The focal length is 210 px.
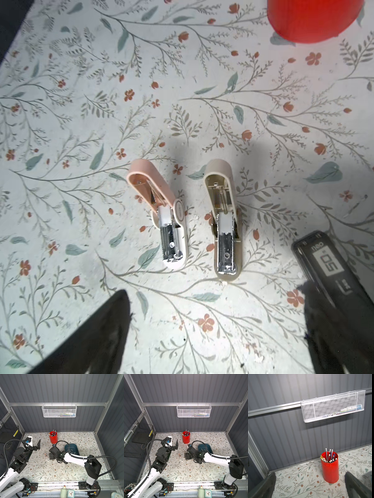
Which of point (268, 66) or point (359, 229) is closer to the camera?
point (359, 229)

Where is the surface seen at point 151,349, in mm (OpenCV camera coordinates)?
(-34, 154, 224)

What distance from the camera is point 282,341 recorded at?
0.18 metres

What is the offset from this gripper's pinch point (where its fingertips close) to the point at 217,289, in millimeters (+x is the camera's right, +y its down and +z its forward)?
(19, 48, 116)

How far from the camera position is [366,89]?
0.19 meters

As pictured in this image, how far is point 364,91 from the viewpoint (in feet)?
0.62

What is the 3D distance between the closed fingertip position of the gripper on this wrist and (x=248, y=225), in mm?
127

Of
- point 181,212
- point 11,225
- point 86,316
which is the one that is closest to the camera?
point 181,212

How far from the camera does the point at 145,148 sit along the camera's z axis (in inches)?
10.80

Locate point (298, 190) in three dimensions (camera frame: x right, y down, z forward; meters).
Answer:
(0.113, 0.003, 0.197)

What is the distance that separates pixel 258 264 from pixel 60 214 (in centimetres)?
25.7

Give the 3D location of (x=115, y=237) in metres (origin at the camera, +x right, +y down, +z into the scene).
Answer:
(-0.081, 0.055, 0.265)

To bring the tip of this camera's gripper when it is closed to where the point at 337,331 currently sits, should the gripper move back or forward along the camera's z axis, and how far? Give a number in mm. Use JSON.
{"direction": "back", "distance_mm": 32}

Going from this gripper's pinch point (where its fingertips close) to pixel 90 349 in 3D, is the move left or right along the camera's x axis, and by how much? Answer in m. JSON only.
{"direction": "left", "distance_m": 0.043}

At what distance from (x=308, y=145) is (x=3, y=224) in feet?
1.35

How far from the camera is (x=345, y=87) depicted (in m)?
0.20

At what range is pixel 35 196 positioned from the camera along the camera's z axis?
32.5 cm

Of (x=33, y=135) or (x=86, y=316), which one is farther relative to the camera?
(x=33, y=135)

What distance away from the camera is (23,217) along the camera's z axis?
324 mm

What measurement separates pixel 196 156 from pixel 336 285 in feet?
0.58

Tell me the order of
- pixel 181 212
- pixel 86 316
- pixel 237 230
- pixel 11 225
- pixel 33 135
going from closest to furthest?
pixel 237 230 → pixel 181 212 → pixel 86 316 → pixel 11 225 → pixel 33 135

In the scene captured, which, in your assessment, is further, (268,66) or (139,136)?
(139,136)

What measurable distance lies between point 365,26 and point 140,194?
29.3cm

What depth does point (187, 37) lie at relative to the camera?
11.16 inches

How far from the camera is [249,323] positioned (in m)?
0.19

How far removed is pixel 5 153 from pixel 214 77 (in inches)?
13.31

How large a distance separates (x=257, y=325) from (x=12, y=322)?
0.30 m
